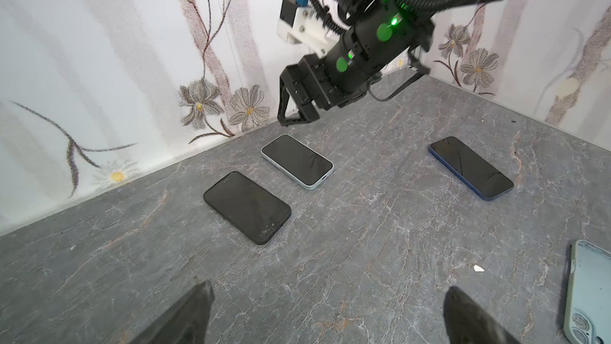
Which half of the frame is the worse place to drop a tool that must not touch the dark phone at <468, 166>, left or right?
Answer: right
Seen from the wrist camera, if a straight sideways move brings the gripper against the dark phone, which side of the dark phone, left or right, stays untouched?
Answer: right
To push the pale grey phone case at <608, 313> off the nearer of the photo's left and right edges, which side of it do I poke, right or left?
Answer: left
